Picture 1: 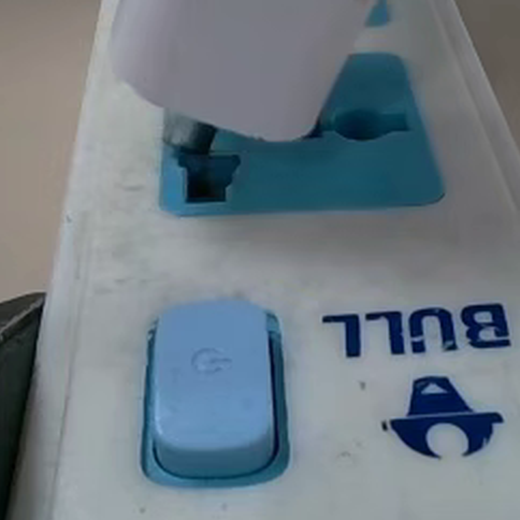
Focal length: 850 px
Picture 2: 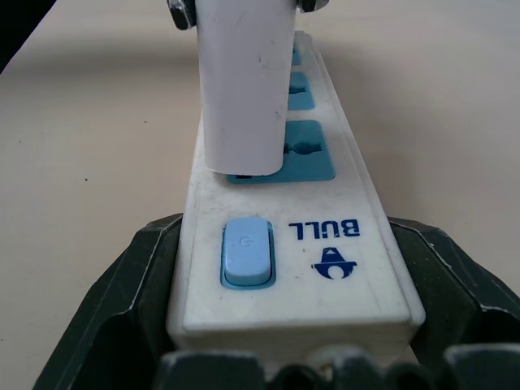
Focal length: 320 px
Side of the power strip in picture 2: right.
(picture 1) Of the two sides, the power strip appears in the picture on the right.
